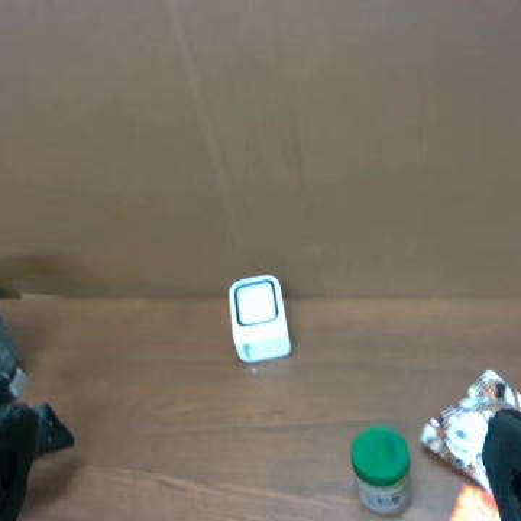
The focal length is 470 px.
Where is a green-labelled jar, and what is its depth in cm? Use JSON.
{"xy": [379, 458], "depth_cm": 52.9}
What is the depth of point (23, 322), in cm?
104.7
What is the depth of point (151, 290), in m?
1.026
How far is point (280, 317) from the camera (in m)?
0.780
